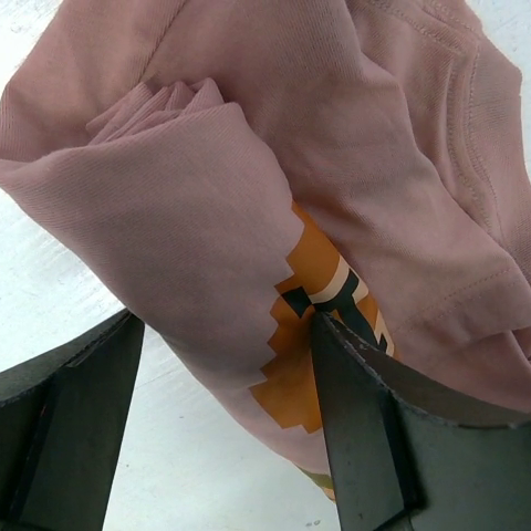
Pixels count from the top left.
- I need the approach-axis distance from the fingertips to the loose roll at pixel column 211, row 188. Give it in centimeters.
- about 1.7cm
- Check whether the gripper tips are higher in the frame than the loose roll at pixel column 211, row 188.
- nope
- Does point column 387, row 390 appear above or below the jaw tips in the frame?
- below
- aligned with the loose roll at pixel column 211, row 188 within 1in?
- nope
